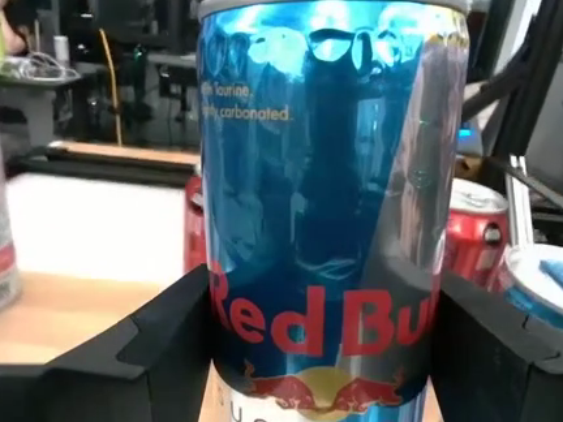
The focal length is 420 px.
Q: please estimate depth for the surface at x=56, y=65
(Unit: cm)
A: I'd say 182.9 centimeters.
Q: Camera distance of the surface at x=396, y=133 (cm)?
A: It's roughly 6.7 centimeters from the lens.
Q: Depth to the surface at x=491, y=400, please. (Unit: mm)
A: It's about 69 millimeters away.
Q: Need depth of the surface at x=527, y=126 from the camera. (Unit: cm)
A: It's about 59.3 centimeters away.
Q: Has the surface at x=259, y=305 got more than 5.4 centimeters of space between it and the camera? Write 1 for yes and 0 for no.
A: 1
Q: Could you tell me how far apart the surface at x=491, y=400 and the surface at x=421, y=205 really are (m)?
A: About 0.033 meters, straight-line.
